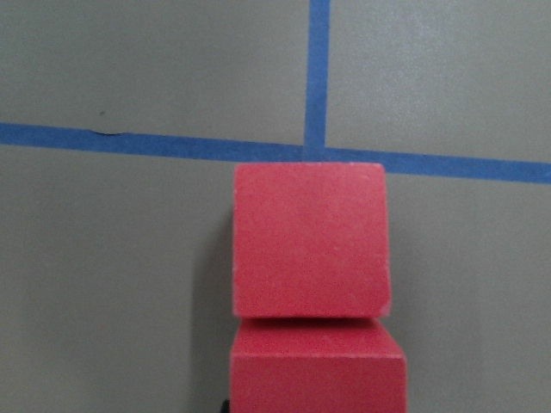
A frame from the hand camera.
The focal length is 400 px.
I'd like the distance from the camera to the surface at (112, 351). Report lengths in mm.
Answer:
I'd estimate 170mm.
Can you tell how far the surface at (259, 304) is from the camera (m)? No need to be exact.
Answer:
0.12m or so.
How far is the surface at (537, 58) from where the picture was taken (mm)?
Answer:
The camera is 191mm from the surface at (537, 58).
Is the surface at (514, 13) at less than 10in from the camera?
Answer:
Yes
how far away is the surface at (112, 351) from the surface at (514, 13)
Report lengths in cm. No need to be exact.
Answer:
My estimate is 25cm.
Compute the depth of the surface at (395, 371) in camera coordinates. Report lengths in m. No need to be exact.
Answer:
About 0.11m from the camera.
